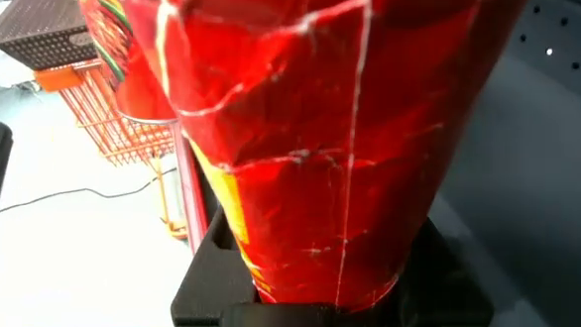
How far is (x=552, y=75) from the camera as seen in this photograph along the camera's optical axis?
258 mm

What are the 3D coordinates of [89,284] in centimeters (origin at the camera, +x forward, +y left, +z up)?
(110.1, 68.0, -41.1)

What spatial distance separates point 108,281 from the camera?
3.611 ft

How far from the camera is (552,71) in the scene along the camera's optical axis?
25.8 centimetres

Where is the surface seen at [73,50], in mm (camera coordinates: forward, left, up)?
(615, 412, 216)

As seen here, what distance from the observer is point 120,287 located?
42.77 inches

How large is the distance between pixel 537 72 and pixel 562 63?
1.9cm

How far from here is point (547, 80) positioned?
10.36 inches

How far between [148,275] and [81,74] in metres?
0.72

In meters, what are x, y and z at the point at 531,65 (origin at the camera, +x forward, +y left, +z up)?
(0.274, -0.204, 0.083)

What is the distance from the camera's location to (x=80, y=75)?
653mm

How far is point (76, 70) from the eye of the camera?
0.64 m

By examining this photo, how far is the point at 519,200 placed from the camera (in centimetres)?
22.6

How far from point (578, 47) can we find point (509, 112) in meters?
0.06

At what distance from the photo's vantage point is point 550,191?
0.739ft

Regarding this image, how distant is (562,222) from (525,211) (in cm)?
2.0
